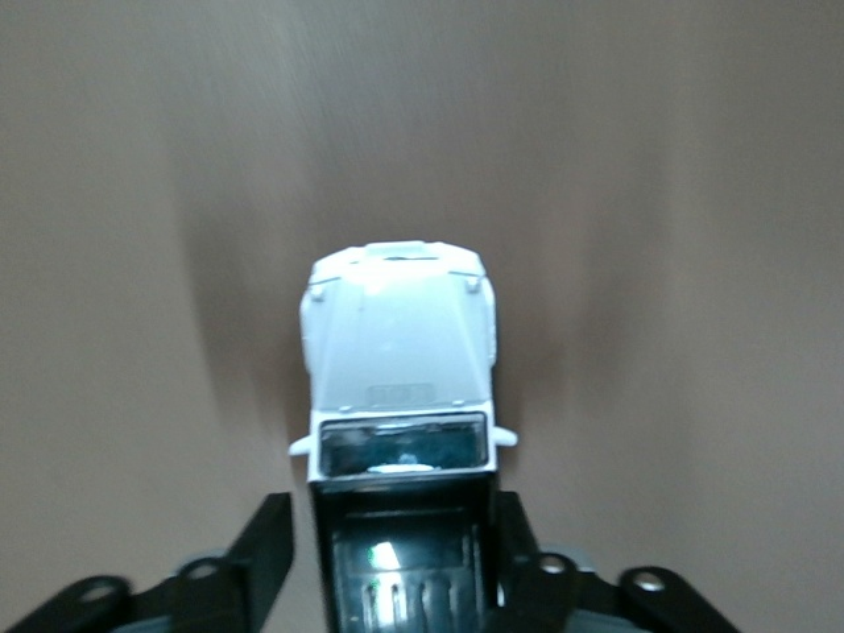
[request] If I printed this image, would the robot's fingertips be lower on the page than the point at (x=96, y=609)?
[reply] No.
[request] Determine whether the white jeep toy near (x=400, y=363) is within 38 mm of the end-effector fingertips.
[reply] No.
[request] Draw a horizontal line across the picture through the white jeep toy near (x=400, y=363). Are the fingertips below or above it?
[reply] Below.
